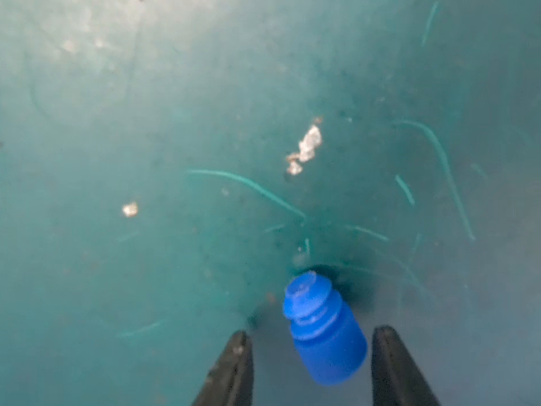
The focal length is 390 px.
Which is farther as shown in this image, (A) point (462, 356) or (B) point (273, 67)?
(A) point (462, 356)

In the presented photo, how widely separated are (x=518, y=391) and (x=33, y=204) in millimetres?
138

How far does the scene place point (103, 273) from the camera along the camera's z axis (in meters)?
0.103

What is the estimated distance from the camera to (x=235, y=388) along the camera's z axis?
0.296 ft

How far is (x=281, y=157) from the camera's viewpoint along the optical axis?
0.089 metres

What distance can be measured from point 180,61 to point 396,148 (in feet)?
0.167

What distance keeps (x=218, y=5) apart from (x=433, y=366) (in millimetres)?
104

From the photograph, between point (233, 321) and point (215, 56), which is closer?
point (215, 56)

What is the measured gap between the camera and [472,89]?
0.080m

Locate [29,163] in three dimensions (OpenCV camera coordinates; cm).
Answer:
(-5.3, -0.9, 9.1)

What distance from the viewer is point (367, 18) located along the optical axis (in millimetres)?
75

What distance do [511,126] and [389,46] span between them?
3.4 cm

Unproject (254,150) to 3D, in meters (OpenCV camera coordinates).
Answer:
(-0.003, -0.012, 0.088)

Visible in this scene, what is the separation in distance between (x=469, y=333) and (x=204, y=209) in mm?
78

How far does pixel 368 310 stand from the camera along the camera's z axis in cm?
10.6

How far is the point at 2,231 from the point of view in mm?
99

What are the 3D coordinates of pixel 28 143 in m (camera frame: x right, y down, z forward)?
(-0.053, -0.013, 0.089)

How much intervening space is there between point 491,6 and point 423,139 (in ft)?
0.097

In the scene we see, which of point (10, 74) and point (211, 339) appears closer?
point (10, 74)

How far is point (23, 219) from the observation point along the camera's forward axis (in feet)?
0.320

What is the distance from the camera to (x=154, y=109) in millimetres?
85
